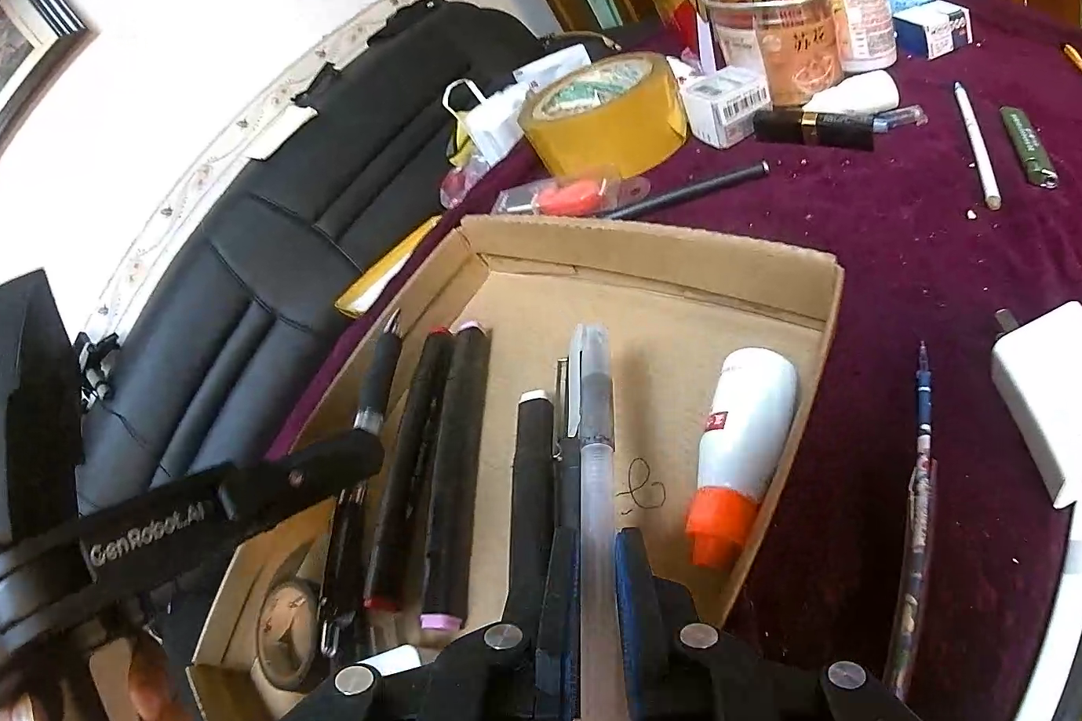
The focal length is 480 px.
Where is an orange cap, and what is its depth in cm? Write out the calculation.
Position in the image: (722, 525)
Opposite edges: (700, 565), (732, 488)
Size in the image = sqrt((732 - 700)**2 + (565 - 488)**2) = 83 px
Physical size ~ 2.5 cm
Distance from the camera = focal length * physical size / size in the image = 480 * 2.5 / 83 = 14.5 cm
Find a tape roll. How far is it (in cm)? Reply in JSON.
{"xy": [605, 111], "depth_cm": 24.0}
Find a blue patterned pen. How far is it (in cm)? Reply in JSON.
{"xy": [920, 471], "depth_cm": 12.9}
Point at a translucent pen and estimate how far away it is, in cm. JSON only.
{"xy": [592, 440], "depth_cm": 14.6}
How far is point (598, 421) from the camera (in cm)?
15.0
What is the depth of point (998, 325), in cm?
13.9
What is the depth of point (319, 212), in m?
0.877
